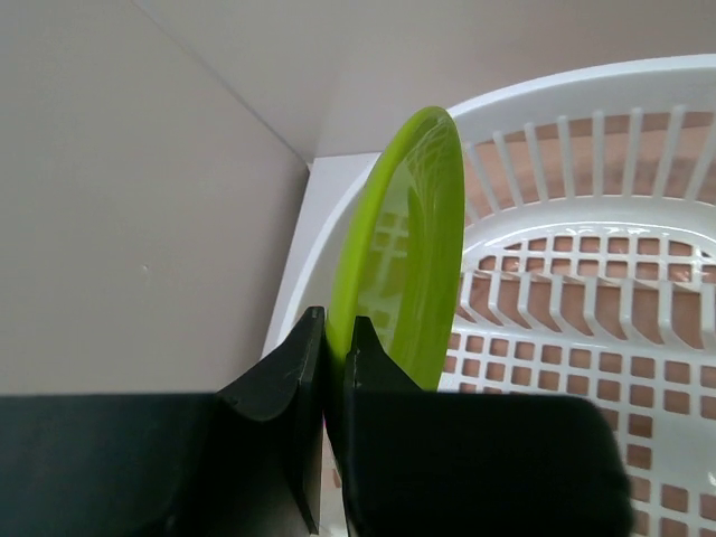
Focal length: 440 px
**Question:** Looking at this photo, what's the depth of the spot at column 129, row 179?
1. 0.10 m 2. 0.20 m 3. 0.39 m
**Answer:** 3. 0.39 m

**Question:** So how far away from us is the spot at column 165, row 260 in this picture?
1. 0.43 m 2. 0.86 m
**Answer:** 1. 0.43 m

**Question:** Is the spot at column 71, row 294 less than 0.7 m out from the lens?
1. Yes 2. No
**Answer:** 1. Yes

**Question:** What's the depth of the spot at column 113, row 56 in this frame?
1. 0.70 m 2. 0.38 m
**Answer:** 2. 0.38 m

